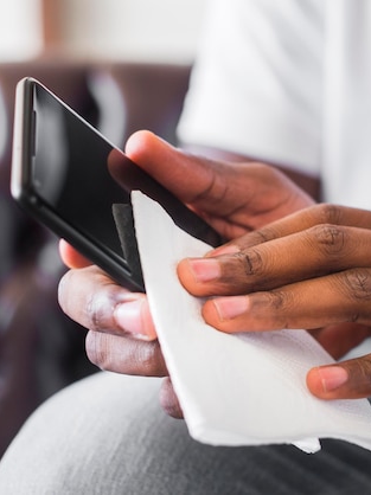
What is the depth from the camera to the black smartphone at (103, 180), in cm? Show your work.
Edges: (18, 82), (215, 247)
Actual span parallel to the image plane ~ 11.9 cm
Span in the image = sqrt((215 - 18)**2 + (247 - 82)**2) = 257 px
Focal length ~ 720 px
Depth = focal length * actual span / span in the image = 720 * 11.9 / 257 = 33.3 cm
